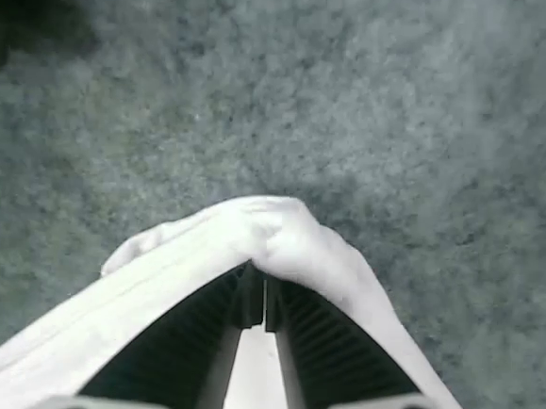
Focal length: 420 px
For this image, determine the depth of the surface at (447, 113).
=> 0.107 m
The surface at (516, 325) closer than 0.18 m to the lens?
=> yes
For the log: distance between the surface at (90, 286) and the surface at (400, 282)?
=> 0.098 m
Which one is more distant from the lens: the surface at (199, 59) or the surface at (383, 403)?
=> the surface at (199, 59)
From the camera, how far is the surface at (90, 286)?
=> 0.137 m
